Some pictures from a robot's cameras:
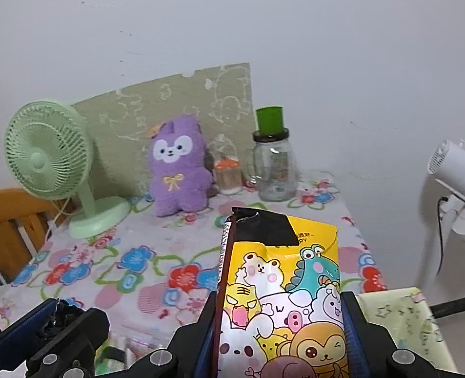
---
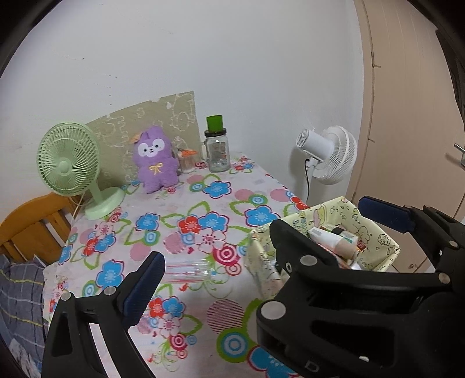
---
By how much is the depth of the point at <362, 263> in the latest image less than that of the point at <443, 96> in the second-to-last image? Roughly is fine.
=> 36 centimeters
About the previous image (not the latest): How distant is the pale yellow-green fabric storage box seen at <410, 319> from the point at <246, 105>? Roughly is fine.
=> Approximately 57 centimeters
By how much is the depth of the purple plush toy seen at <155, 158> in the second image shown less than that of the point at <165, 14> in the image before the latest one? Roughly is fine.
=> 9 centimeters
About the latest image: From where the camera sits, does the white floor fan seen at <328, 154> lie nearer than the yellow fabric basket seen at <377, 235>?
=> No
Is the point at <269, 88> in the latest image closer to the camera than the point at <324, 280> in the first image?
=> No
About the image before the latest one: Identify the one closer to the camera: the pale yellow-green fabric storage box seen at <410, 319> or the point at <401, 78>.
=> The pale yellow-green fabric storage box seen at <410, 319>
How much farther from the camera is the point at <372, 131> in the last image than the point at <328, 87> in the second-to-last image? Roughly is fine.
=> 17 centimeters
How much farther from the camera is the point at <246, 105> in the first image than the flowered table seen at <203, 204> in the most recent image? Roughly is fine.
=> 21 centimeters
